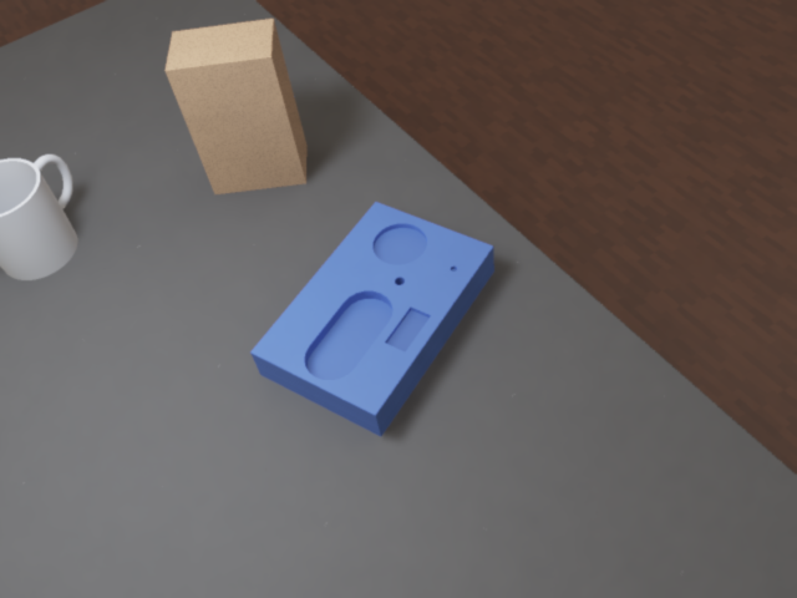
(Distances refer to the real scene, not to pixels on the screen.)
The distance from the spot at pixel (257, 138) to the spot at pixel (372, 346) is 28.4 centimeters.
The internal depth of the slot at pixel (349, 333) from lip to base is 1.2 centimeters.
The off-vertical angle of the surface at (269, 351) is 89 degrees.
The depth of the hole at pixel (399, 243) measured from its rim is 0.7 centimeters.
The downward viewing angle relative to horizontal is 52 degrees.
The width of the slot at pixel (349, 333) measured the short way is 5.0 centimeters.
